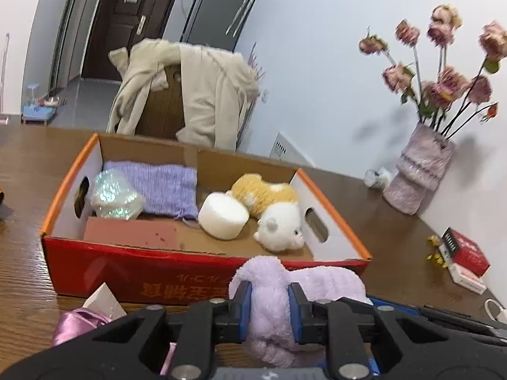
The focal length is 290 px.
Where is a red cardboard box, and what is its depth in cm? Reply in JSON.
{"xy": [463, 250], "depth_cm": 51.2}
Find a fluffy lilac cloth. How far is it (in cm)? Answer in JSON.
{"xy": [166, 186], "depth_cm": 35.9}
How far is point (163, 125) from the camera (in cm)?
98.7
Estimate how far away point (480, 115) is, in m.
0.47
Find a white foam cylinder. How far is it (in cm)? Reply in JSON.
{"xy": [224, 215], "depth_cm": 34.8}
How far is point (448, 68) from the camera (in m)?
0.49
